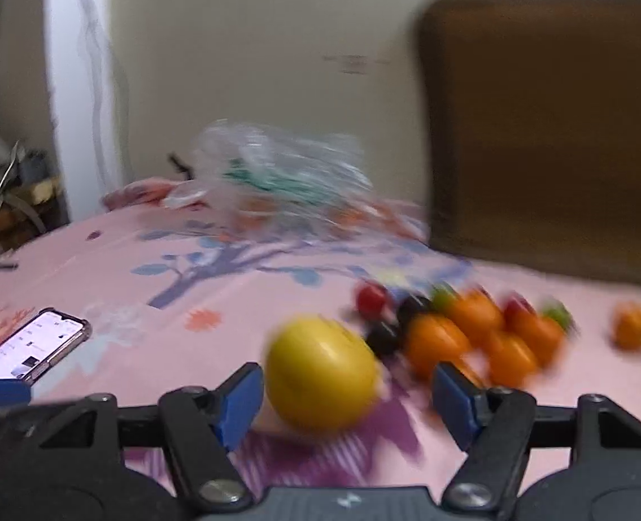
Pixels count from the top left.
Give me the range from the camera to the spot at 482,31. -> 40.3 centimeters.
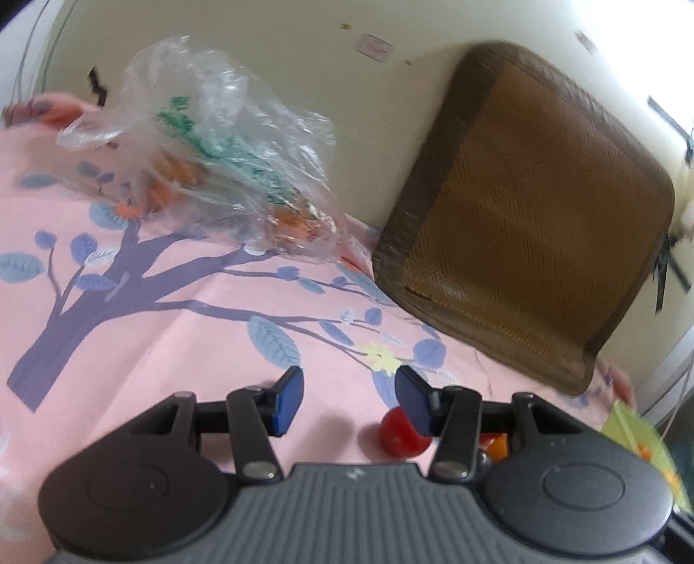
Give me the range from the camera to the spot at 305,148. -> 28.2 centimeters.
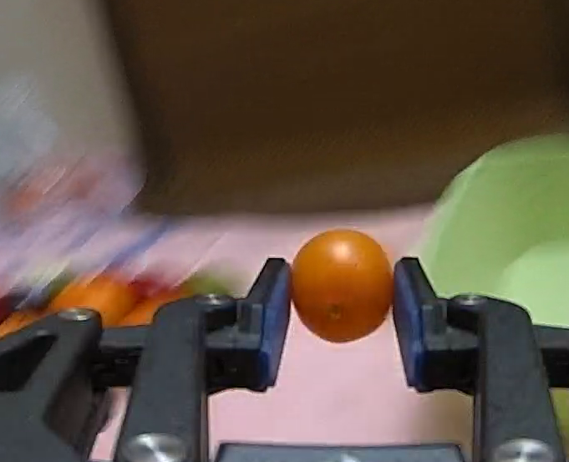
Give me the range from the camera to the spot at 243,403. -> 25.3 centimeters.
